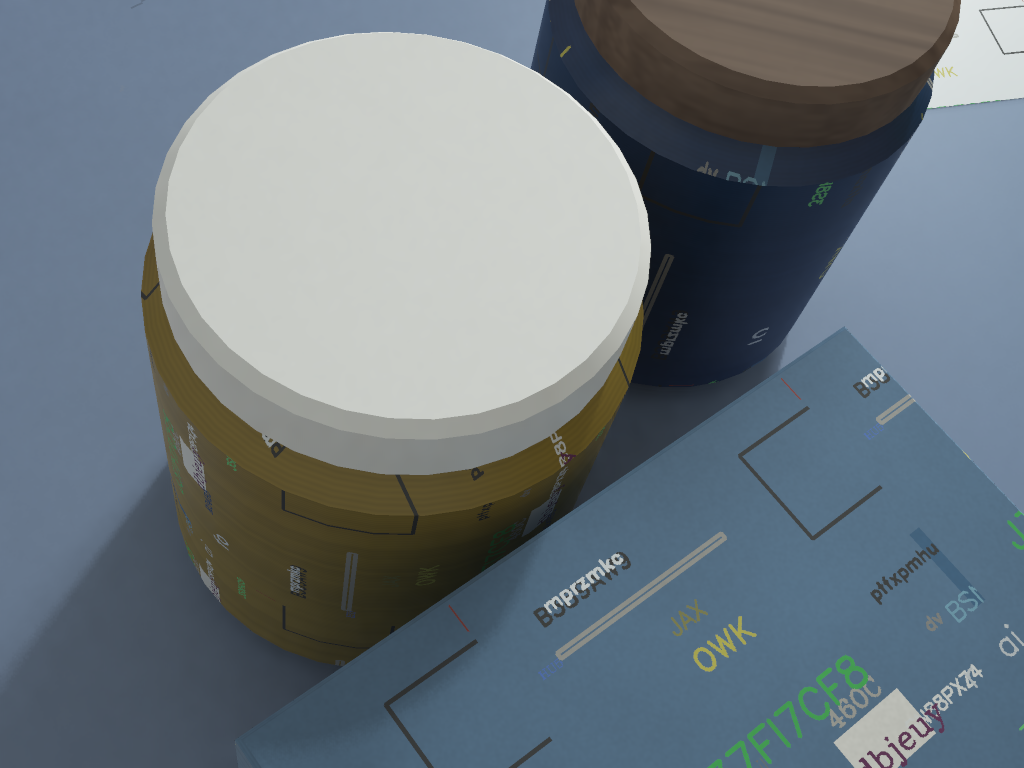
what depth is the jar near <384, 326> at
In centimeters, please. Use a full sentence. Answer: The image puts the jar near <384, 326> at a depth of 18.1 centimeters.
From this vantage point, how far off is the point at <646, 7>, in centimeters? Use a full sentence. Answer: The point at <646, 7> is at a depth of 21.9 centimeters.
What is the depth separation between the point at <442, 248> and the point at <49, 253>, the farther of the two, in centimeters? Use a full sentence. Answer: The additional distance from the camera to the point at <49, 253>, beyond the point at <442, 248>, is 10.4 centimeters.
